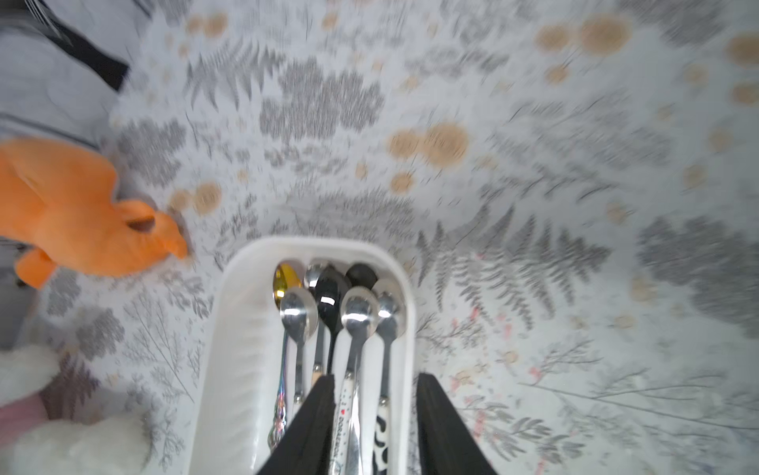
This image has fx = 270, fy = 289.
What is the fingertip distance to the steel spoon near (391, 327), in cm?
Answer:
14.0 cm.
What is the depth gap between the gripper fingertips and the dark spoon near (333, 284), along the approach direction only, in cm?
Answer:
13.6 cm.
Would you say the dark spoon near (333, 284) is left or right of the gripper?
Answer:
Left.
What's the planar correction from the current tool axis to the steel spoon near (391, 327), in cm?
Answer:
1.2 cm to the right, 8.2 cm down.
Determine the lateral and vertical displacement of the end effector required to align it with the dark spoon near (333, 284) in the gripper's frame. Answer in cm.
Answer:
4.0 cm to the left, 5.6 cm down.
